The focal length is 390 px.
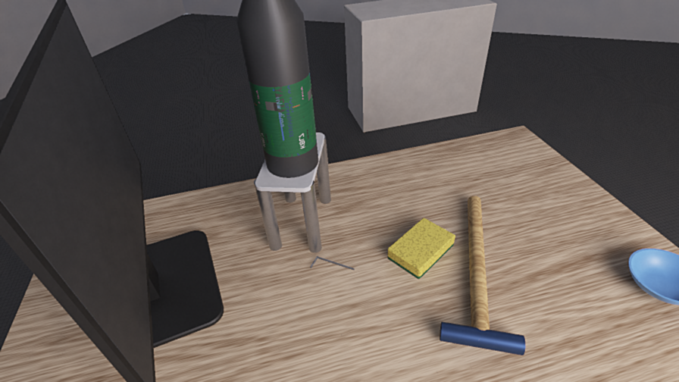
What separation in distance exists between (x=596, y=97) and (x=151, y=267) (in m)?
2.598

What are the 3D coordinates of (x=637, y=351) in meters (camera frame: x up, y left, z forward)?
(-0.220, -0.409, 0.539)

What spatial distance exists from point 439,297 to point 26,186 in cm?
53.9

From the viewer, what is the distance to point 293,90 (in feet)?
1.776

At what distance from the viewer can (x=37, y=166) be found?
1.040 ft

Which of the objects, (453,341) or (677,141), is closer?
(453,341)

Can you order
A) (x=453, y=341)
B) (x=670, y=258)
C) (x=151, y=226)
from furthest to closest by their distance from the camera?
(x=151, y=226)
(x=670, y=258)
(x=453, y=341)

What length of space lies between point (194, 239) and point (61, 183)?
1.289 ft

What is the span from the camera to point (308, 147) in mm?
611

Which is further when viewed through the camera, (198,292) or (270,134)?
(198,292)

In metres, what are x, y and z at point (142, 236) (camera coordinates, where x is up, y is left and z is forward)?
(-0.069, 0.302, 0.604)

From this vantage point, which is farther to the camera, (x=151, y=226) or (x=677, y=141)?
(x=677, y=141)

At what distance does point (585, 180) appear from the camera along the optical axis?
2.705 ft

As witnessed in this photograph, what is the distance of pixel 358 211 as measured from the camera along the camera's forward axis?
2.575ft

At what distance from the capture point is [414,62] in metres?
1.993

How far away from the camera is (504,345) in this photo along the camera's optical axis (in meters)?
0.533

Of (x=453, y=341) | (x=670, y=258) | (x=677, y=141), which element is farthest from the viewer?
(x=677, y=141)

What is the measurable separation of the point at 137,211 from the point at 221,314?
0.210m

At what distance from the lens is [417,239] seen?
68.3cm

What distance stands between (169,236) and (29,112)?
45.6cm

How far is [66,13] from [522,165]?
880 millimetres

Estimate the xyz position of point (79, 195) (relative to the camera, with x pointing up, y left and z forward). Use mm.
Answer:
(-4, 258, 389)

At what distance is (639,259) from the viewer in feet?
2.090
